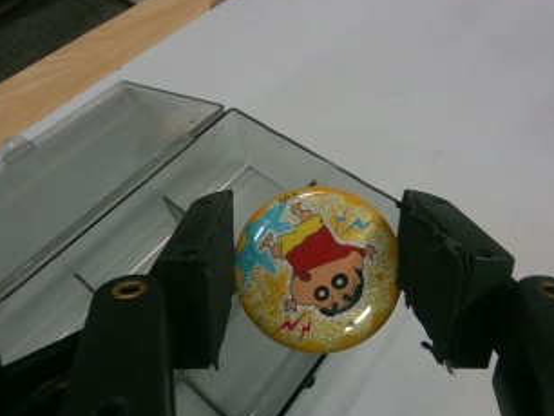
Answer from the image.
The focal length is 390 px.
Give the depth of the round cartoon badge relative to the camera. I need it in centimetres. No need to be exact. Tell me briefly.
=> 9 cm.
What does the round cartoon badge measure across (centimetres)? No need to be exact. Tell me briefly.
=> Just about 4 cm.
